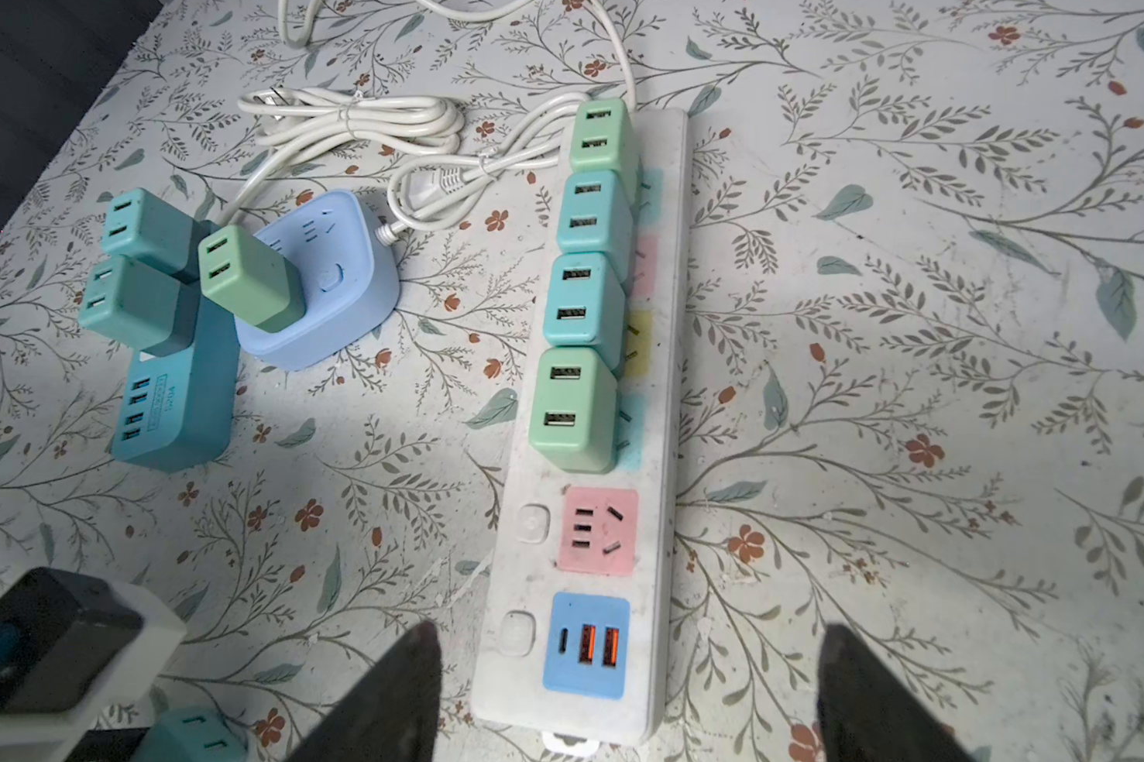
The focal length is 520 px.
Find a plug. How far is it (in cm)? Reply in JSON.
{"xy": [251, 281], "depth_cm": 28.1}
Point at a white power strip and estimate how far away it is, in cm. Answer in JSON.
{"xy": [613, 717], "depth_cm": 20.2}
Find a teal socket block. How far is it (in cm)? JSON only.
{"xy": [138, 307], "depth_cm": 30.0}
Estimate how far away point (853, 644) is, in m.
0.08
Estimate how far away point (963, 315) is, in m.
0.26
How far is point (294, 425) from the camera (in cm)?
32.5
